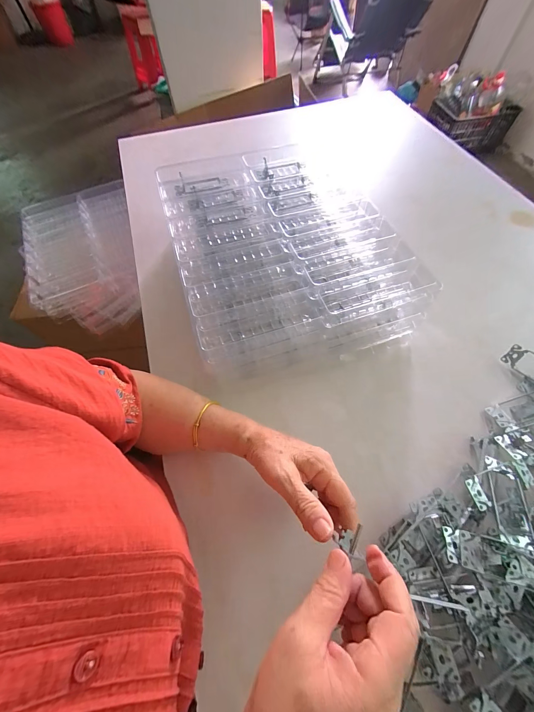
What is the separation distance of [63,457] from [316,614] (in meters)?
0.215

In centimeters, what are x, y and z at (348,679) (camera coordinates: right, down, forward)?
(4.8, 19.0, 15.7)

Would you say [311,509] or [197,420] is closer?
[311,509]

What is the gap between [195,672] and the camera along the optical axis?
9.83 inches

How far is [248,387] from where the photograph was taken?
0.423 metres

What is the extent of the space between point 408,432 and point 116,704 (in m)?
0.395

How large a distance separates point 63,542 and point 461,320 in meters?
0.567

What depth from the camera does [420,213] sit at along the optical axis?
586mm

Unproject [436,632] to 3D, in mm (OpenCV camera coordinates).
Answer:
(169, 276, 266)

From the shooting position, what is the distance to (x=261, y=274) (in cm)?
41.6

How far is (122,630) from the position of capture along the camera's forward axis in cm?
16.9

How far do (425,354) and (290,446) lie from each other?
0.308m

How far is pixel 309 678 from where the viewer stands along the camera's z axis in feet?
0.524

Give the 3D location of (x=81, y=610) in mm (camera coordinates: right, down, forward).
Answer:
(-111, 152, 159)

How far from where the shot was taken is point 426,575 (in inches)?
11.51

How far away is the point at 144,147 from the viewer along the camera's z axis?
2.631 feet

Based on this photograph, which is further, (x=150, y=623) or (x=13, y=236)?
(x=13, y=236)

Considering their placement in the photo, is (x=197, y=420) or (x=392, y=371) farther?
(x=392, y=371)

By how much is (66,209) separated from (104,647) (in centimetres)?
105.9

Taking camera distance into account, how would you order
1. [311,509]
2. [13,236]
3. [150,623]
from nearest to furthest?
[150,623], [311,509], [13,236]

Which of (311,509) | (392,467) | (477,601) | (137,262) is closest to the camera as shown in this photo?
(311,509)

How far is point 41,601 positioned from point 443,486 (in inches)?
16.24

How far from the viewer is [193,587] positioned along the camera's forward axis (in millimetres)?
243
